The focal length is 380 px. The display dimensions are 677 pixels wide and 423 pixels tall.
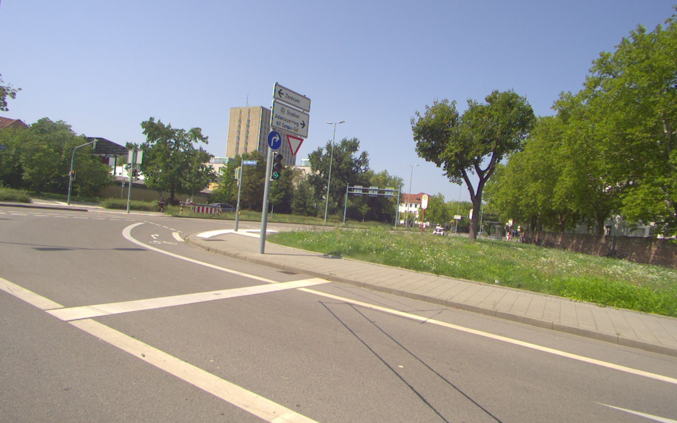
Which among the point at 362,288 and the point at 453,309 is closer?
the point at 453,309

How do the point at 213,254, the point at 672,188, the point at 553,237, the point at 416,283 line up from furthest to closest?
the point at 553,237
the point at 672,188
the point at 213,254
the point at 416,283

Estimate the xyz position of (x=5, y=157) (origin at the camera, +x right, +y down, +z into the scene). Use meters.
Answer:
(-32.10, -4.96, 36.51)

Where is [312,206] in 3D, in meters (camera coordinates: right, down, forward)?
(-5.45, -1.08, 79.75)

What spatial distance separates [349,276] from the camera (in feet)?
32.0

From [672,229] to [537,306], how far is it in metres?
30.3

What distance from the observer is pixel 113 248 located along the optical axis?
1039 cm

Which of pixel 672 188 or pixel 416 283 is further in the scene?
pixel 672 188

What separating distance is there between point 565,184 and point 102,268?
3889 cm

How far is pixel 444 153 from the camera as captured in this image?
25.0 meters

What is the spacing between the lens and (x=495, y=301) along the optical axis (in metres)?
8.48

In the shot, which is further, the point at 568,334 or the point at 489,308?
the point at 489,308

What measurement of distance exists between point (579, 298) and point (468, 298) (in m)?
3.24

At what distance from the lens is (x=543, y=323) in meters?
7.27

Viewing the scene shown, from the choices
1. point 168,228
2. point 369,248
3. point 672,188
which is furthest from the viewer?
point 672,188

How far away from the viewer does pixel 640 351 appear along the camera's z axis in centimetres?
631

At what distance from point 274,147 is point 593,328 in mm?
9422

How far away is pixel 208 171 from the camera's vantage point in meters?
58.8

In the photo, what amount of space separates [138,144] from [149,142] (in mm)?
1539

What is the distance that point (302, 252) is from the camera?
13.5m

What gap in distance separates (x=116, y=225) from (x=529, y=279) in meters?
16.0

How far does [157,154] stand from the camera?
50.1 metres

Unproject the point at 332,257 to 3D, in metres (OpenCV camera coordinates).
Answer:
(-0.20, 1.53, 13.11)
